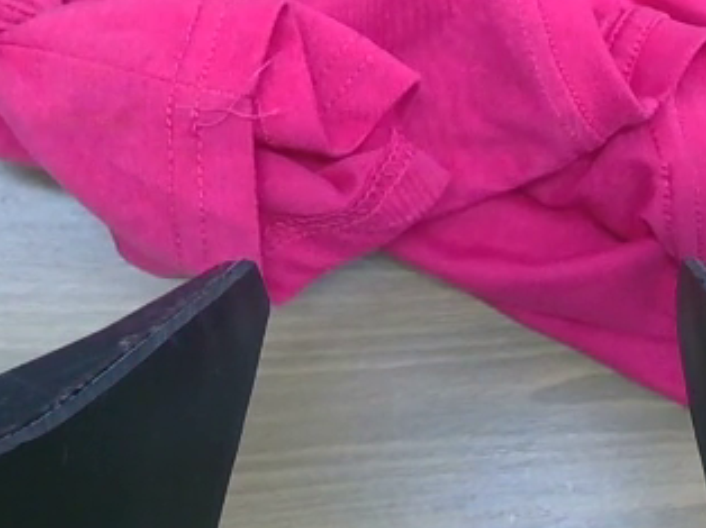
(1) Check which of the spot at (7, 55) and the spot at (219, 272) is farther from the camera.
Solution: The spot at (7, 55).
(2) Tell me which of the spot at (331, 167) and the spot at (25, 445) sits nearer to the lens.
Solution: The spot at (25, 445).
(3) How far away from the viewer does the spot at (473, 66) sit?
Solution: 0.253 m.
(4) What is the depth value of the spot at (255, 180)?
Solution: 0.243 m.
(5) how far away is the spot at (351, 369) from the camera in this shot
Solution: 0.285 m.
